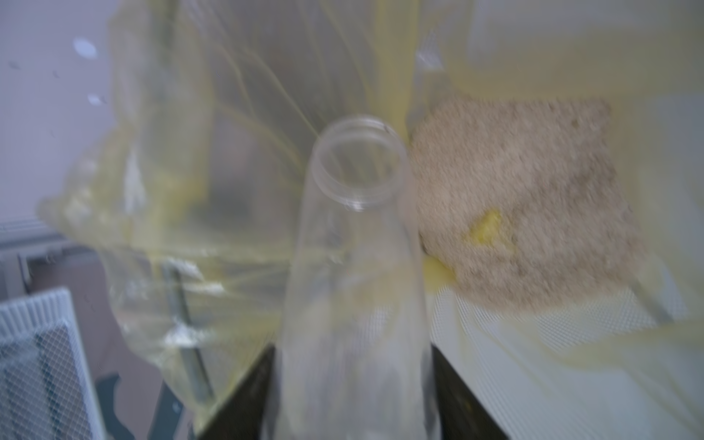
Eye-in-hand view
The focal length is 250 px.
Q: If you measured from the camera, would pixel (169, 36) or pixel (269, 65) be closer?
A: pixel (169, 36)
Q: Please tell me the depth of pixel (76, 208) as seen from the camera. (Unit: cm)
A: 7.9 centimeters
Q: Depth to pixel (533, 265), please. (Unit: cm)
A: 23.5 centimeters
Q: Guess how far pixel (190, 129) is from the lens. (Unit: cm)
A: 9.3 centimeters
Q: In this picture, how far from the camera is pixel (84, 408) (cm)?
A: 20.6 centimeters
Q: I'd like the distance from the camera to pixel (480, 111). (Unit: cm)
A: 22.0 centimeters
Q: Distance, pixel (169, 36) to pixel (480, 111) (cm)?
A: 22.5 centimeters
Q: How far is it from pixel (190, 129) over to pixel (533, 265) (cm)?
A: 28.4 centimeters
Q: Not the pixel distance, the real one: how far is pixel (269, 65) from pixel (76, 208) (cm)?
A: 8.3 centimeters
